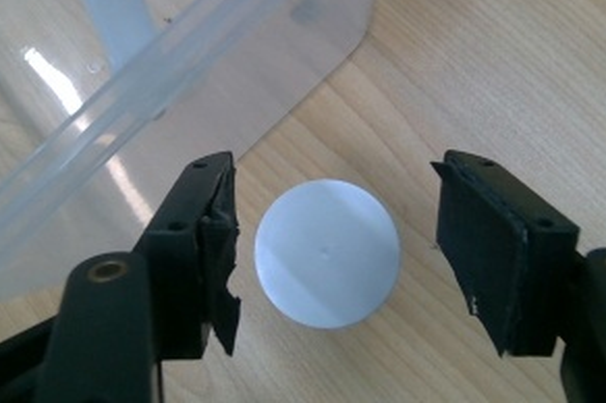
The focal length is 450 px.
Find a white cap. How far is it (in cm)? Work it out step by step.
Location: (328, 250)
Edge pixels: (273, 201), (379, 307)
Apparent size = sqrt((379 - 273)^2 + (307 - 201)^2) = 150 px
True size: about 4.0 cm
Depth = focal length * true size / apparent size = 450 * 4.0 / 150 = 12.0 cm
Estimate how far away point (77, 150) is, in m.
0.084
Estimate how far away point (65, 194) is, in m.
0.088
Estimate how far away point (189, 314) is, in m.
0.073
